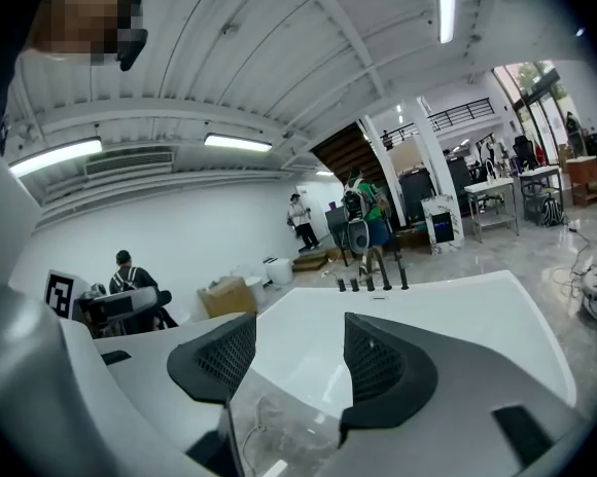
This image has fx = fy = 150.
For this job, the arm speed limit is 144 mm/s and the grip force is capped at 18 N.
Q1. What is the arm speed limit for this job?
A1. The arm speed limit is 144 mm/s.

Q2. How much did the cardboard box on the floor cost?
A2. Can't tell from the photo.

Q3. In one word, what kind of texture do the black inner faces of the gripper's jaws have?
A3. Mesh

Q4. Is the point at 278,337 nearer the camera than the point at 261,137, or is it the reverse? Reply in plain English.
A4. Between the point at 278,337 and the point at 261,137, the lens is nearest to the point at 278,337.

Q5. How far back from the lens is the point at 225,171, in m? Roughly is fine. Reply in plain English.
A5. The z-distance from the camera to the point at 225,171 is 2.8m.

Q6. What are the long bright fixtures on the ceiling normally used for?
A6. They are used to light up the room.

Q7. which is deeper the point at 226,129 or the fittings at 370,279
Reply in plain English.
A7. From the camera's viewpoint, the farther of the point at 226,129 and the fittings at 370,279 is the point at 226,129.

